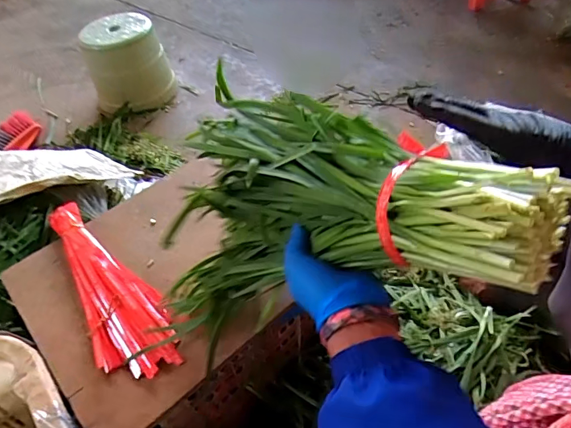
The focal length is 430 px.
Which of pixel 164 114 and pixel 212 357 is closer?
pixel 212 357

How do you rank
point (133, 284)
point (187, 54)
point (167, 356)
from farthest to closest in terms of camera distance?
point (187, 54), point (133, 284), point (167, 356)

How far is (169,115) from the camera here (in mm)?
1483

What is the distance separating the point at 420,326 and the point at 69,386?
0.512 metres

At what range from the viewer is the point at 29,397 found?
1.555 ft

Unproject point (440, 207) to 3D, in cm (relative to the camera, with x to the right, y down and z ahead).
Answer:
(10.4, -0.4, 29.1)

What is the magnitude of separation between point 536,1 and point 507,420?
67.77 inches

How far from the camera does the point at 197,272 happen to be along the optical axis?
53.3 centimetres

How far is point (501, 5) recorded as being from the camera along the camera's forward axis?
1691 mm

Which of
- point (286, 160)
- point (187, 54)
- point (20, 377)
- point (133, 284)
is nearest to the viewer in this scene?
point (286, 160)

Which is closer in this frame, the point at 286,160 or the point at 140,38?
the point at 286,160

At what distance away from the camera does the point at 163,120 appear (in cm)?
146.7

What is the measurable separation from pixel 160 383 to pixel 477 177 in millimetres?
435

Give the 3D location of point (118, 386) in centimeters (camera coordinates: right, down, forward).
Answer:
(-20.6, 21.2, 53.3)

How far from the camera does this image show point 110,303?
58.8 cm

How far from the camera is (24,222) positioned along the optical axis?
74.9 centimetres

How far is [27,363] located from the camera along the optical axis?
19.71 inches

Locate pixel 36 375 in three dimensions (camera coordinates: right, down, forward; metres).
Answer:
(-0.281, 0.182, 0.490)

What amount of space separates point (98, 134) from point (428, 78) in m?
1.106

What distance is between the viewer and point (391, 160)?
1.151ft

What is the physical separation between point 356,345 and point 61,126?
1.404 meters

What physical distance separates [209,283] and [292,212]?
15.4cm

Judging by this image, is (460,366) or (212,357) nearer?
(212,357)
